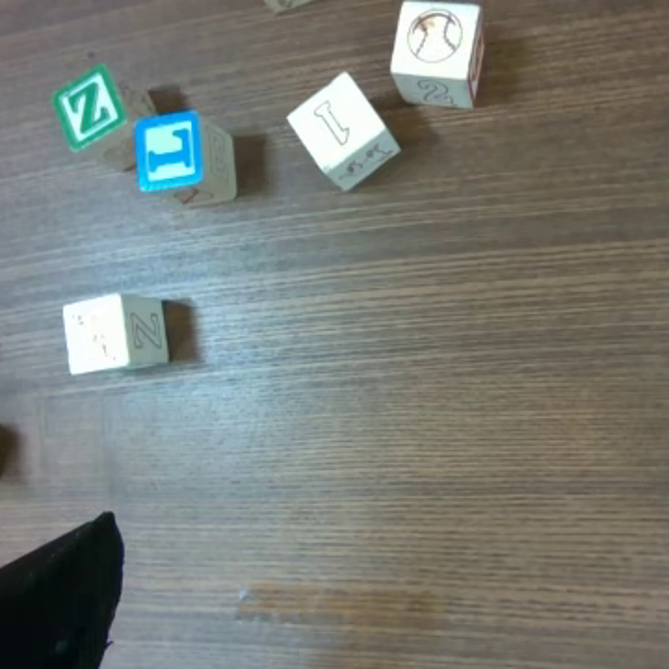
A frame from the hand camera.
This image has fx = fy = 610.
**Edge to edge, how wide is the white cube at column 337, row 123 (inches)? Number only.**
1.2

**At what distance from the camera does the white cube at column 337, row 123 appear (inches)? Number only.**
9.2

